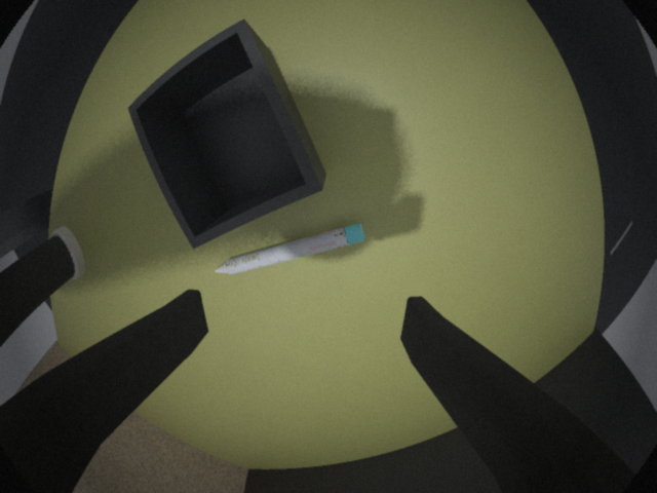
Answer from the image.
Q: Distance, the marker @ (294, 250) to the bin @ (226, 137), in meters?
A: It comes to 0.113 m.
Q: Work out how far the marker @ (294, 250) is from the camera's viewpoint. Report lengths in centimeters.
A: 20.1 cm from the camera.
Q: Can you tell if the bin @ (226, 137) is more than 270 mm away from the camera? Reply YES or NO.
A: NO.
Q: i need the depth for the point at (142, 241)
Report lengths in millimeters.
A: Approximately 218 mm.
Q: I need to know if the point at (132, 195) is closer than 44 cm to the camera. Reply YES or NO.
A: YES.
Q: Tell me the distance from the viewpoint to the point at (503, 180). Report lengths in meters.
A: Around 0.180 m.
